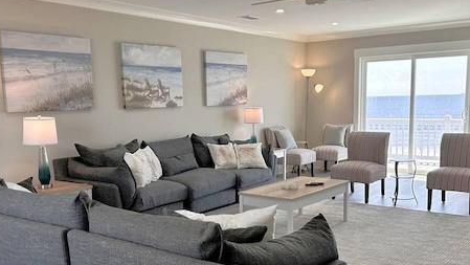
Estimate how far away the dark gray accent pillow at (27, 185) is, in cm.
356.6
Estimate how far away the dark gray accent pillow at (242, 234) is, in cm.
214.3
